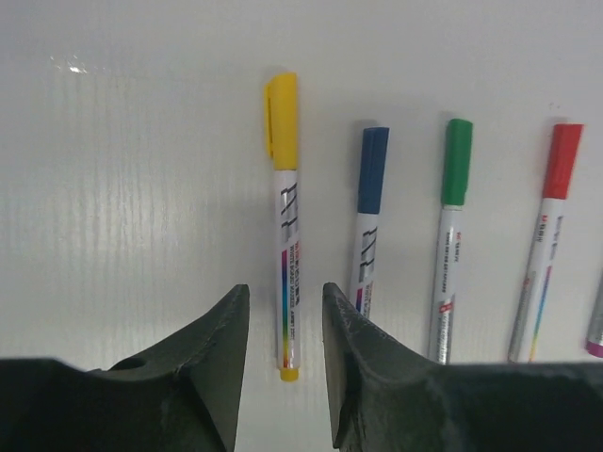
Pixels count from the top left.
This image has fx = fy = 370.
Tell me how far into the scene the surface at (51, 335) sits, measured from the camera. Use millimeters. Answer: 158mm.
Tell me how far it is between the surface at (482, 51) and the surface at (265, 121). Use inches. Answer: My estimate is 4.6in.
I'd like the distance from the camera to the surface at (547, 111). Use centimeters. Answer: Roughly 19.5cm.
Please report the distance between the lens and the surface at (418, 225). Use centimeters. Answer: It's roughly 18.7cm from the lens.
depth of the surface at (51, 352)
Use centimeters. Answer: Looks like 15.9cm.
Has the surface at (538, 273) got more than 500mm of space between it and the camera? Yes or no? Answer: no
